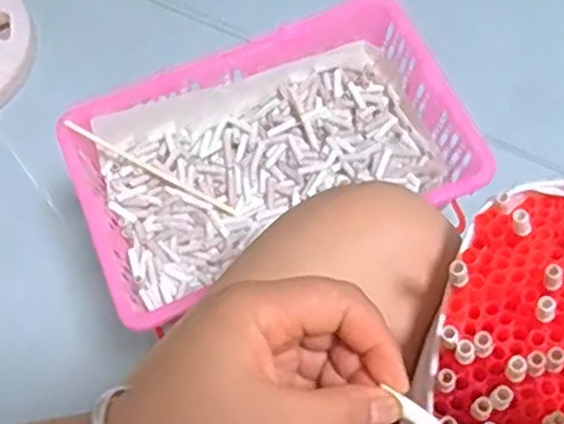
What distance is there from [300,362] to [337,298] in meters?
0.045

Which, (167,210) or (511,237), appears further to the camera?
(167,210)

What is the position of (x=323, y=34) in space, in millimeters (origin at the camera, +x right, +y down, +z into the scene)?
(38, -163, 652)

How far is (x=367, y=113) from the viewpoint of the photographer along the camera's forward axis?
67.9cm

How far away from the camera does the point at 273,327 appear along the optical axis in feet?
0.896

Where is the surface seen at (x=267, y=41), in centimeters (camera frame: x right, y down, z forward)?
(-1.3, -15.4, 64.2)

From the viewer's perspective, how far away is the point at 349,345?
0.289 meters

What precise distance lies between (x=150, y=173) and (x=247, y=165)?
0.297 feet

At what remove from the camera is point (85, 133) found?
2.038 feet

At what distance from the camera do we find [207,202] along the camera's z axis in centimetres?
65.7

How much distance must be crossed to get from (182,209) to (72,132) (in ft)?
0.391

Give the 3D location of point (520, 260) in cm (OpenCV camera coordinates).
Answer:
(11.9, 2.4, 36.2)

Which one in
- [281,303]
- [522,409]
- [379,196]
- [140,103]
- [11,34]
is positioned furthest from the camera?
[11,34]

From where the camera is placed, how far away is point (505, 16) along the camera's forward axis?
3.760 ft

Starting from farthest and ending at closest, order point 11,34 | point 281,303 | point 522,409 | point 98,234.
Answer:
1. point 11,34
2. point 98,234
3. point 522,409
4. point 281,303

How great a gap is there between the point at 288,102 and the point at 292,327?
0.427m

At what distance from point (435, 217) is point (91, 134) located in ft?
1.123

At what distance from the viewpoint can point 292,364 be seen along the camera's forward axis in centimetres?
31.0

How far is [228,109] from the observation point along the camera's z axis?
673 mm

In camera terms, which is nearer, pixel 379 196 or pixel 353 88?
pixel 379 196

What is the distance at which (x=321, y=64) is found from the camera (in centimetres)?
69.1

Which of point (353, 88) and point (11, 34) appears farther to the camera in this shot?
point (11, 34)

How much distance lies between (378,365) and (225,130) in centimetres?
42.4
